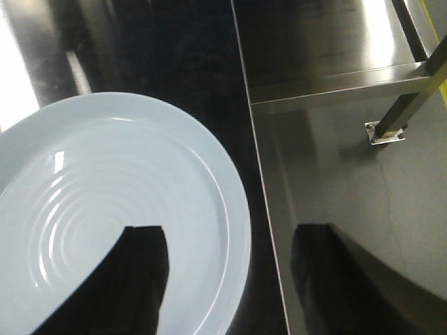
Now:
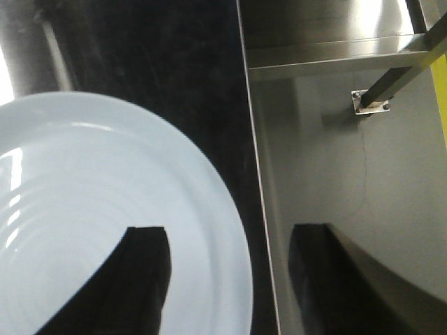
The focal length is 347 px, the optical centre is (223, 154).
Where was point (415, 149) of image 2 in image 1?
[437, 177]
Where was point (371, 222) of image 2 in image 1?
[399, 253]
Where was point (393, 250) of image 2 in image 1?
[425, 282]
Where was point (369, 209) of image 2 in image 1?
[395, 239]
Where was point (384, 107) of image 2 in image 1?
[399, 136]
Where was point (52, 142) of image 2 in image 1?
[89, 135]
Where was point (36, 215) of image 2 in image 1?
[76, 192]
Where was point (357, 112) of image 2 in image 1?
[372, 142]
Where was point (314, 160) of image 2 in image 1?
[334, 192]
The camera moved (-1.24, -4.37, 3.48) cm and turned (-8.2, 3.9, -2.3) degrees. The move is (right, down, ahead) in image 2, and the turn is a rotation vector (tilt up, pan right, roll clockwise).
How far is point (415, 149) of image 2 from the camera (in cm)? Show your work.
Match in image 1: (437, 177)
Lens distortion: small
Corrected for the turn = (437, 177) rotated by (8.2, -3.9, 2.3) degrees = (405, 135)
Disparity in y = 135 − 149 = -14 px
Pixels from centre = 135 − 154 = -19 px
Depth = (focal length × move down − pixels from centre × move ahead) ÷ disparity = (347 × (-4.37) − (-19) × 3.48) ÷ (-14) = (-1516.39 − (-66.12)) ÷ (-14) = -1450.27 ÷ (-14) = 103.6 cm
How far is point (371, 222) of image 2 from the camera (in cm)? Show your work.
Match in image 1: (399, 253)
Lens distortion: small
Corrected for the turn = (399, 253) rotated by (8.2, -3.9, 2.3) degrees = (363, 205)
Disparity in y = 205 − 222 = -17 px
Pixels from centre = 205 − 154 = 51 px
Depth = (focal length × move down − pixels from centre × move ahead) ÷ disparity = (347 × (-4.37) − 51 × 3.48) ÷ (-17) = (-1516.39 − 177.48) ÷ (-17) = -1693.87 ÷ (-17) = 99.6 cm
